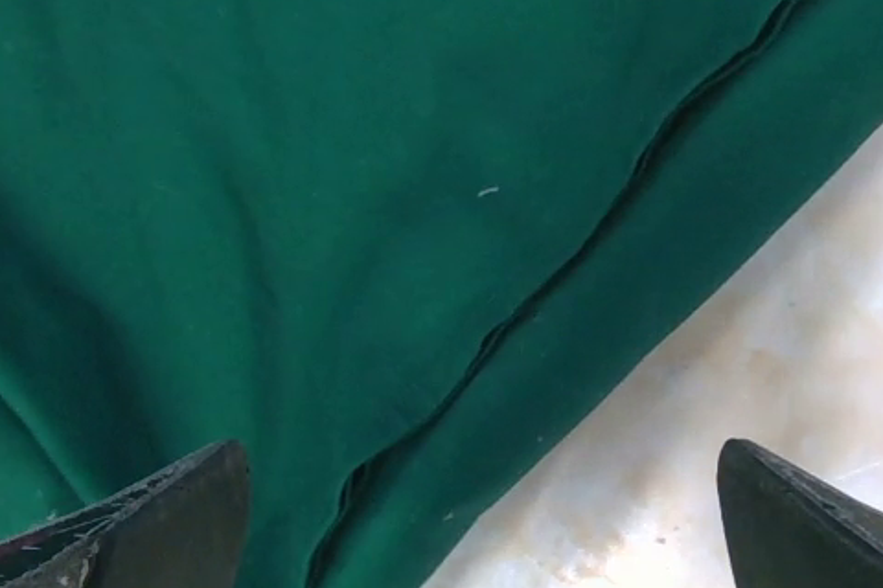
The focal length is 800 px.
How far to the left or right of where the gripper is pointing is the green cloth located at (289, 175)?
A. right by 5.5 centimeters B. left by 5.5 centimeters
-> B
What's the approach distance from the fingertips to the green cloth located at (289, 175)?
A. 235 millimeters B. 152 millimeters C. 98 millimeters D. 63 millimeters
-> C
